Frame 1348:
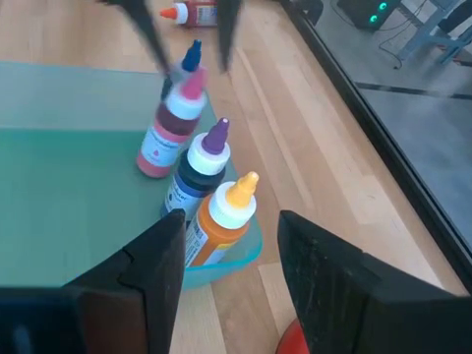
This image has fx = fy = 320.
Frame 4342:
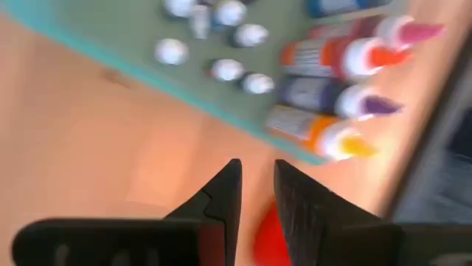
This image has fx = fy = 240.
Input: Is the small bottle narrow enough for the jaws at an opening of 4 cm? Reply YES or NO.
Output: YES
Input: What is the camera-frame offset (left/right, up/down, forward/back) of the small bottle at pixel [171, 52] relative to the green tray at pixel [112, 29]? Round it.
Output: Right 4 cm, down 1 cm, forward 2 cm
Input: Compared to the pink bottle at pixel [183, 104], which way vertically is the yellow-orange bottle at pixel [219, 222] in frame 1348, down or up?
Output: Down
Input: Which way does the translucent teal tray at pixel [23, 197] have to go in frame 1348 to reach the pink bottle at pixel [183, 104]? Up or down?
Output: Up
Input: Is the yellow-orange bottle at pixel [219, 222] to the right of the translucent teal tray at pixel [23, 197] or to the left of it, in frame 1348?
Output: Right
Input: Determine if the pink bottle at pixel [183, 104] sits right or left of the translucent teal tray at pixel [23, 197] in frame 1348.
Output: Right
